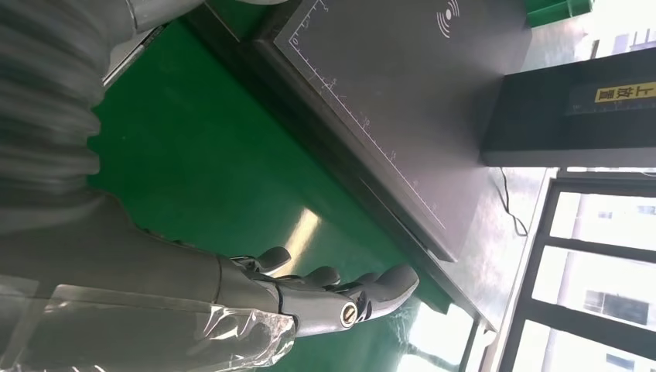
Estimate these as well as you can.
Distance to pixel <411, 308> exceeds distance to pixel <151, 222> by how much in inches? 10.6
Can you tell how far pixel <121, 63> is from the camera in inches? 9.9
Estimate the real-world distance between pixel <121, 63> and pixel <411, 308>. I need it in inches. 20.0
